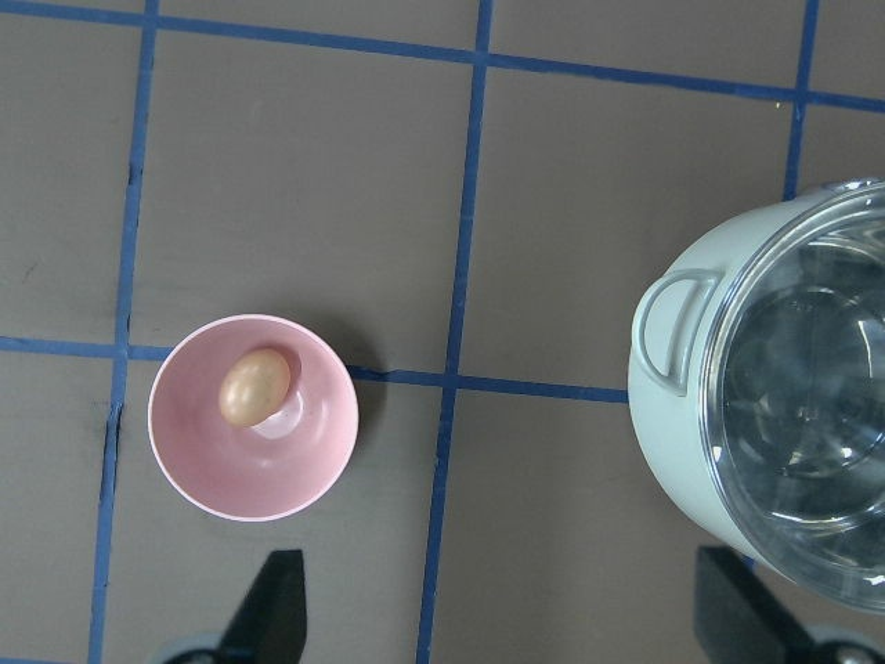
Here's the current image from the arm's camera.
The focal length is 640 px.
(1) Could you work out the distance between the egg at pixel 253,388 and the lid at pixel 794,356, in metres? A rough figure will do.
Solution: Best guess: 0.38 m.
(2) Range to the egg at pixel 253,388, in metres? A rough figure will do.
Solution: Roughly 0.44 m.
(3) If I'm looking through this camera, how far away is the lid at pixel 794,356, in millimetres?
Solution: Around 449 mm.
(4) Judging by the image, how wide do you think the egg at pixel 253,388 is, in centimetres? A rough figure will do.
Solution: Something like 6 cm.
